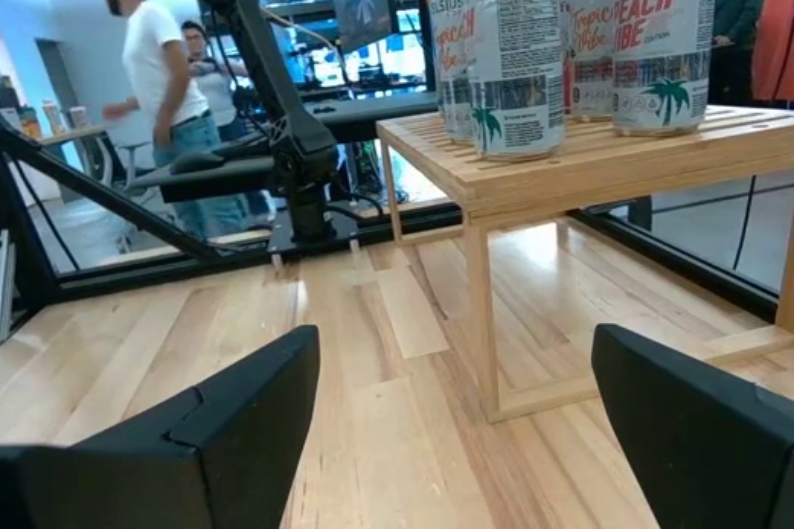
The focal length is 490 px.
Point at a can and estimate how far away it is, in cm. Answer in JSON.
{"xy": [665, 8], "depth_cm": 28.4}
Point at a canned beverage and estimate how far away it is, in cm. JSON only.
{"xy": [590, 2], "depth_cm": 36.7}
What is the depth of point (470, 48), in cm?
29.3
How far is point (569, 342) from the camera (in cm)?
41.2
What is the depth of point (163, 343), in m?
0.506
